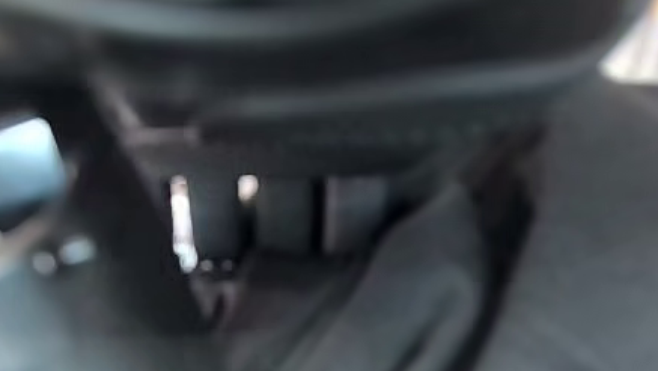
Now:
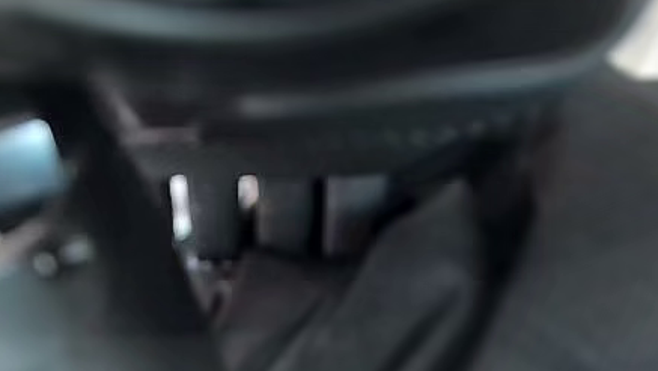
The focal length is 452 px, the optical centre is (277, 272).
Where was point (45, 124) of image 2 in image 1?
on the gripper
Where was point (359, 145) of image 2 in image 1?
on the gripper
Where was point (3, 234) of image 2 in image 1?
on the gripper
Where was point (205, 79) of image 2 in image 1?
on the gripper
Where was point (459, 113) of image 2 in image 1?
on the gripper
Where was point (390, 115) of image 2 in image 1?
on the gripper
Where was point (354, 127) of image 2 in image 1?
on the gripper
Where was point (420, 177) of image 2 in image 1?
on the gripper
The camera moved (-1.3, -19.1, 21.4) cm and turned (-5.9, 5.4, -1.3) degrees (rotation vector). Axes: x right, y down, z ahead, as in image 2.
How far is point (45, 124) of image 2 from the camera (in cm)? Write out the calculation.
Same point in image 1: it moves with the camera, so can't triangulate
Depth by eye ≈ 5.6 cm
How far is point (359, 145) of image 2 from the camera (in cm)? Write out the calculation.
Same point in image 1: it moves with the camera, so can't triangulate
Depth by eye ≈ 7.6 cm
